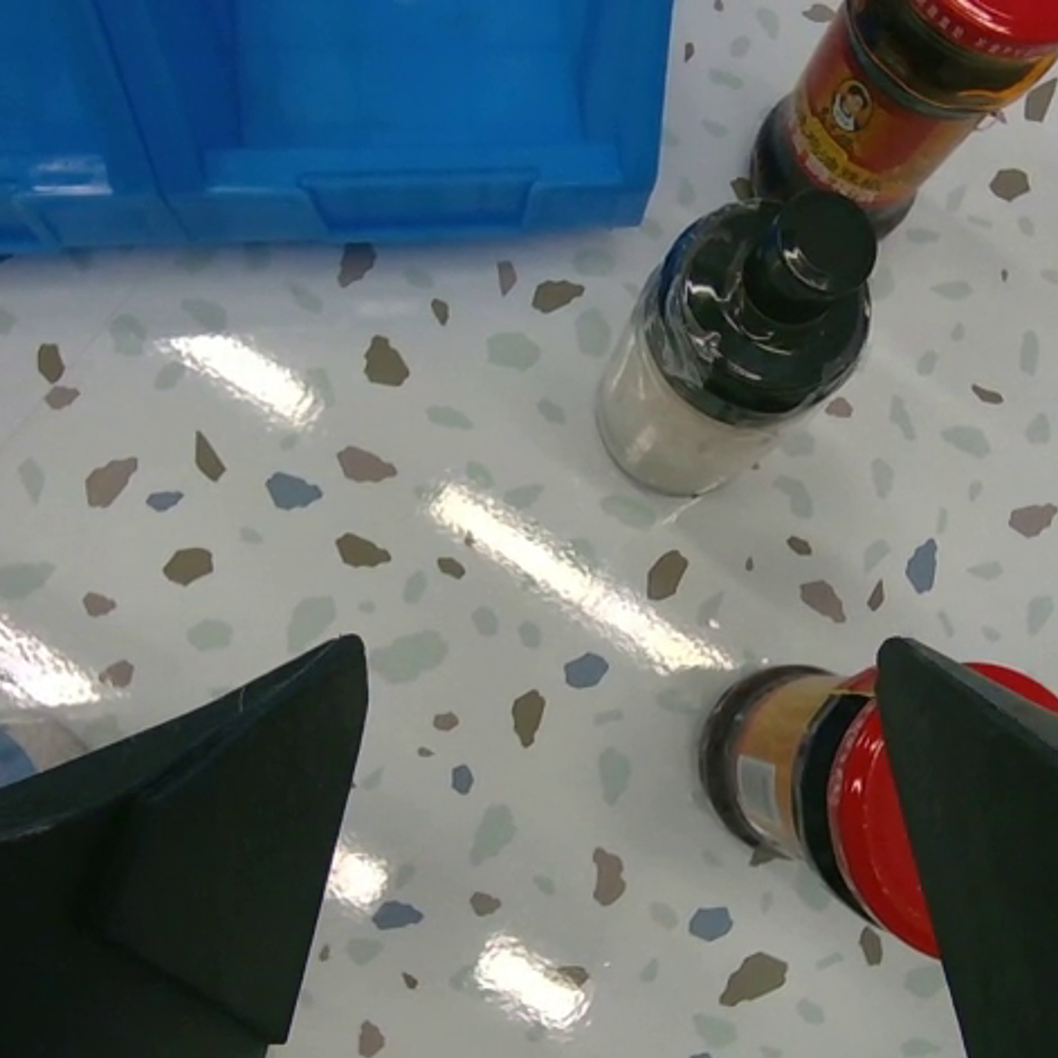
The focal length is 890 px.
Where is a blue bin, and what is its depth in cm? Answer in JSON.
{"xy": [55, 122], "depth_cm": 30.7}
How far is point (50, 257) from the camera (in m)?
0.30
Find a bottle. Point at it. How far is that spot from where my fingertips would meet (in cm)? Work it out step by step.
Where the fingertips would meet: at (620, 659), depth ≈ 14.9 cm
Bottle: at (749, 326), depth ≈ 22.1 cm
Ahead = object depth − fingertip depth = 22.1 − 14.9 = 7.2 cm
Right of the fingertips ≈ 3.1 cm
Down from the fingertips ≈ -7.4 cm
Distance = √(ahead² + right² + down²) = √(7.2² + 3.1² + (-7.4)²) = 10.8 cm
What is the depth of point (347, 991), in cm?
29.0
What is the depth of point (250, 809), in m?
0.11
